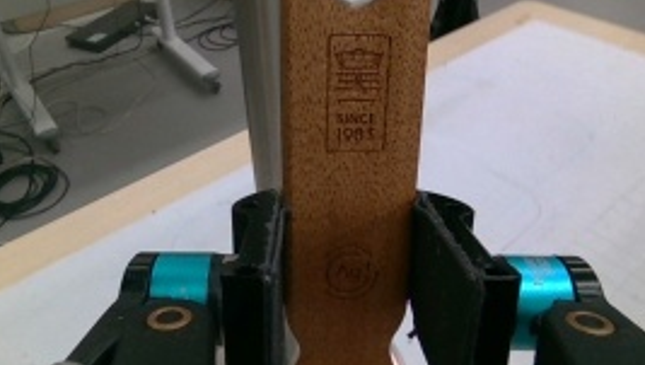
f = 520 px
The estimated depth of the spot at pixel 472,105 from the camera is 0.59 m.
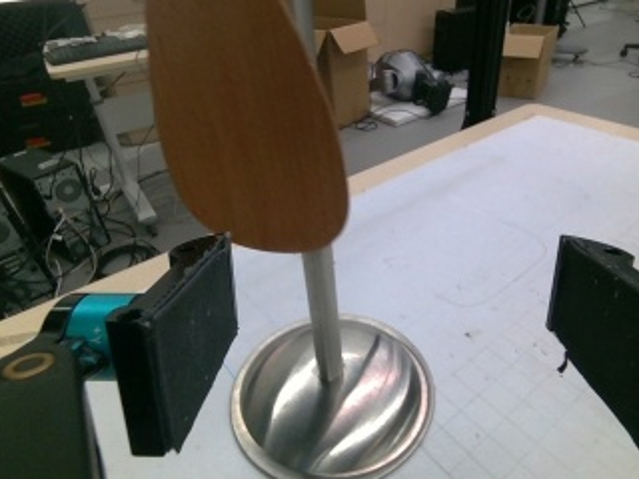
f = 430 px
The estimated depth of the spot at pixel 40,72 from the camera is 2.16 m.
